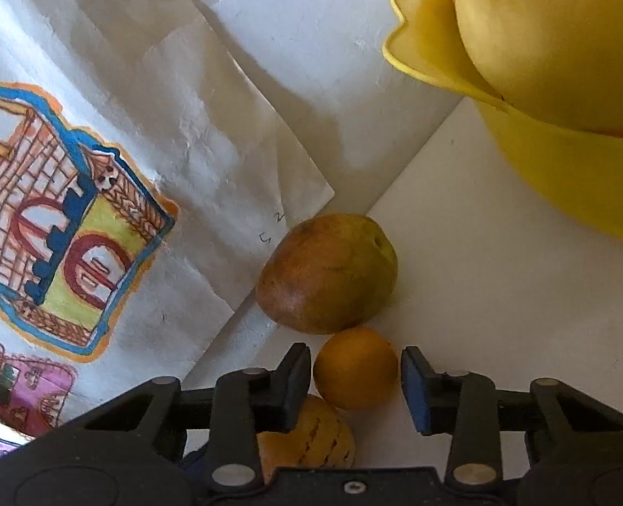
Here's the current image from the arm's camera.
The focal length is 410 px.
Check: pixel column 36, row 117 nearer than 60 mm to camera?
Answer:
No
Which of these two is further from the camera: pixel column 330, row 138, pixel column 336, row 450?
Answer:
Pixel column 330, row 138
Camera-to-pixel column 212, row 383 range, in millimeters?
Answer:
205 mm
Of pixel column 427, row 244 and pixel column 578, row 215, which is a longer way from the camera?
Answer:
Pixel column 427, row 244
